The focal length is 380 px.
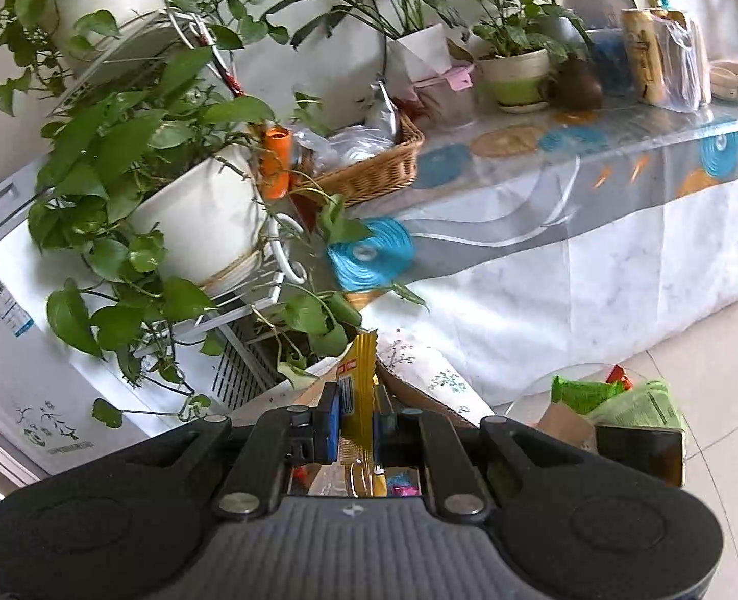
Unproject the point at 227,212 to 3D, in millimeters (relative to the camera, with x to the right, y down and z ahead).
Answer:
(-159, -100, 401)

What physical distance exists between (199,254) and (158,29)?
0.325 metres

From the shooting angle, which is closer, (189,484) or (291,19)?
(189,484)

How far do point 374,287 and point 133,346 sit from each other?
0.324 m

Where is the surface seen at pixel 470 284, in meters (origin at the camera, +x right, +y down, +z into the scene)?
(0.136, -0.021, 0.497)

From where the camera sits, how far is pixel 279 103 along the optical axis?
2.080 feet

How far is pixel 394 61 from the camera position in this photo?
564mm

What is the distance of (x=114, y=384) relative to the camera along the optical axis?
439mm

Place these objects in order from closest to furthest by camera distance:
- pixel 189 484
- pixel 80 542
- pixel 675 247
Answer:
pixel 80 542, pixel 189 484, pixel 675 247

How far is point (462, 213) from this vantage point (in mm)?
430

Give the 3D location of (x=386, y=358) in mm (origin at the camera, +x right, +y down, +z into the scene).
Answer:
(22, 74, 475)

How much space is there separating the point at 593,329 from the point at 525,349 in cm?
12.7

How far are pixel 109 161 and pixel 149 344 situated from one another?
244mm

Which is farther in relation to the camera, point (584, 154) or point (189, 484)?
point (584, 154)

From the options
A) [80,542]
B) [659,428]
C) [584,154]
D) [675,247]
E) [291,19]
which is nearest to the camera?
[80,542]

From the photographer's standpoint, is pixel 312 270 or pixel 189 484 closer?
pixel 189 484

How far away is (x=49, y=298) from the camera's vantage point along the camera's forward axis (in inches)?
11.54

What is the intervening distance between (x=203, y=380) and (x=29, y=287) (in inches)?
14.66

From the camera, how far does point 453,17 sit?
41.0 cm

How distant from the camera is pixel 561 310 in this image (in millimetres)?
523

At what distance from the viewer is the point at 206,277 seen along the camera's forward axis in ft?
1.347

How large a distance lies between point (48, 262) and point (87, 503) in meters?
0.510

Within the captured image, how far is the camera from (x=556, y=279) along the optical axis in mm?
488
